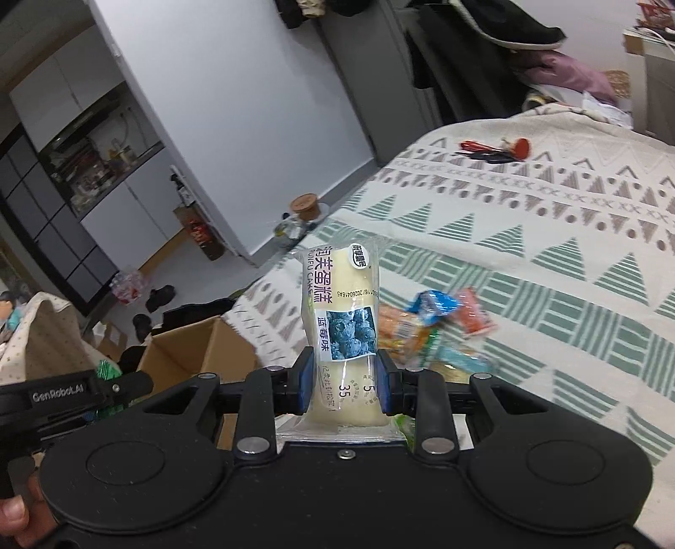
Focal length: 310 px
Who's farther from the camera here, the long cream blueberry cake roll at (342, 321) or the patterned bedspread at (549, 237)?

The patterned bedspread

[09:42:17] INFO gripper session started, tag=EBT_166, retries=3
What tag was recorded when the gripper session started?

EBT_166

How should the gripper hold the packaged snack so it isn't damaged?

Gently, without squeezing hard.

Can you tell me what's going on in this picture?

A black gripper holds up a wrapped snack in front of a bed with a patterned cover and some colourful packets on it, with a cardboard box and a kitchen area in the background.

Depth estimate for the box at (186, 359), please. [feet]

About 1.4 ft

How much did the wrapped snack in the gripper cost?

Can't tell from the photo.

